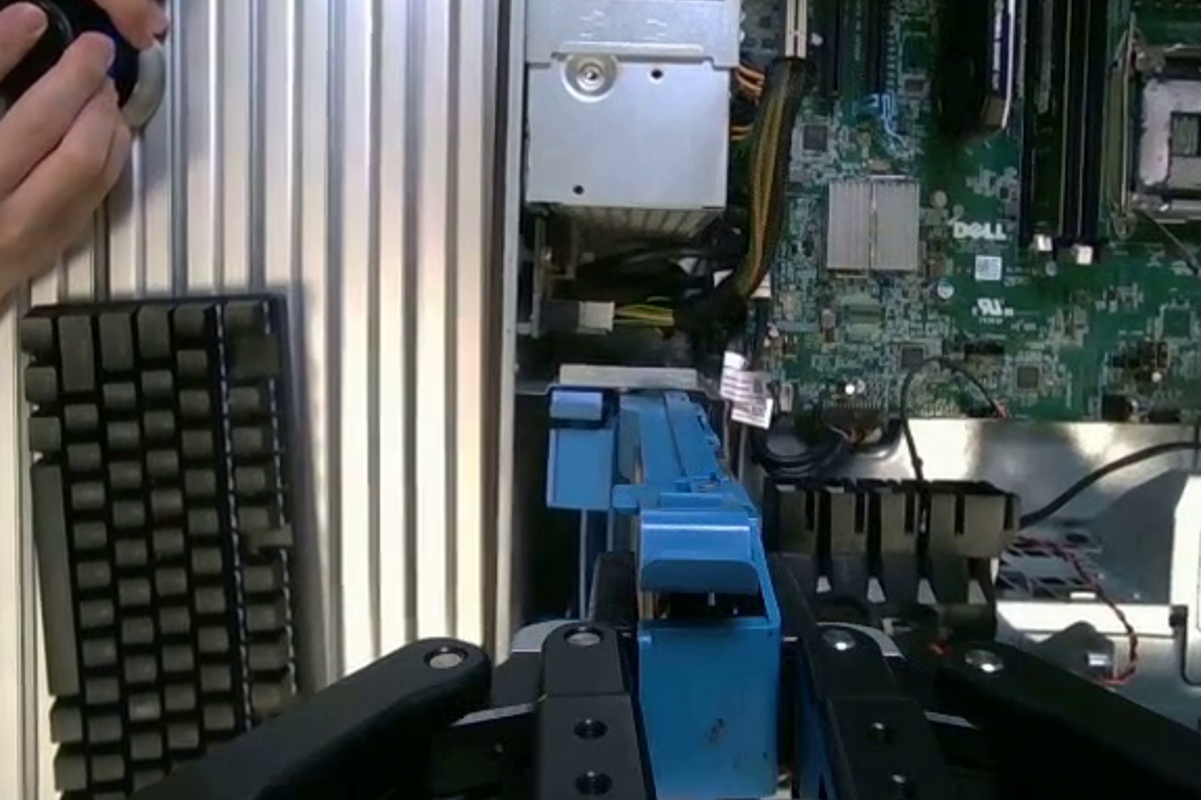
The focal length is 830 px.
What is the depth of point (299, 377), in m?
0.427
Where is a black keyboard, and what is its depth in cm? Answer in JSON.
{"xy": [159, 400], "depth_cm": 39.5}
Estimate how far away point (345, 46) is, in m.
0.422
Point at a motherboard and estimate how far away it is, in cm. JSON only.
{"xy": [1045, 182], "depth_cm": 38.6}
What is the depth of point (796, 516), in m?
0.334
